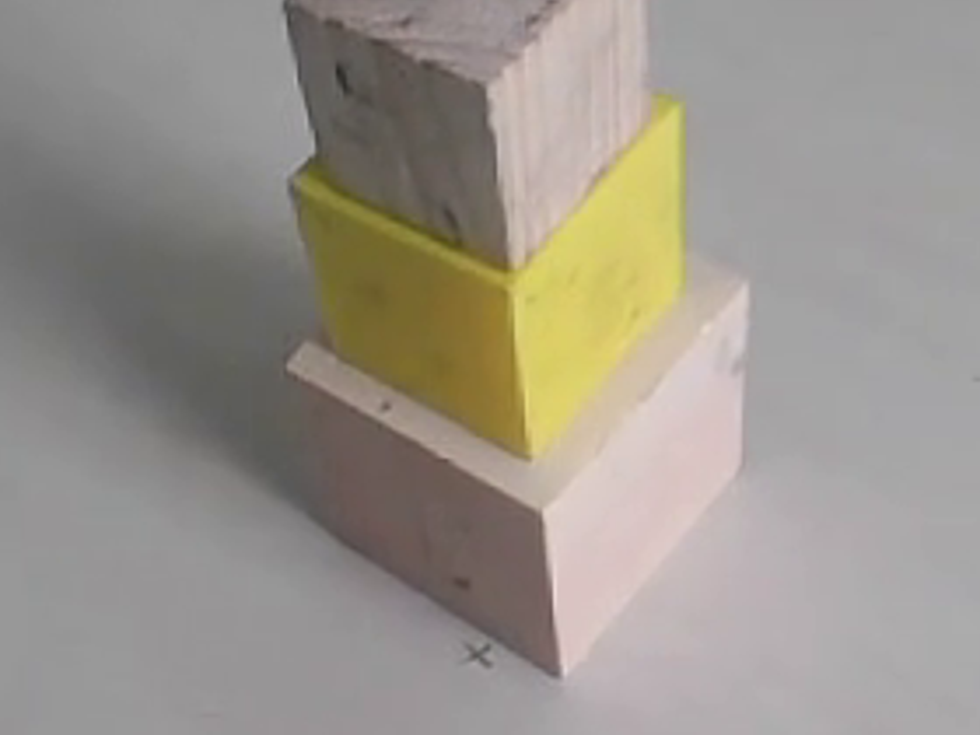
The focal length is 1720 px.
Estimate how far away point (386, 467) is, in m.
0.43
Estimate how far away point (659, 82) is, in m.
0.57
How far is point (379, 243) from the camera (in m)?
0.36
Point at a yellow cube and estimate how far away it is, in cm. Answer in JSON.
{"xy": [498, 348], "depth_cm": 36.5}
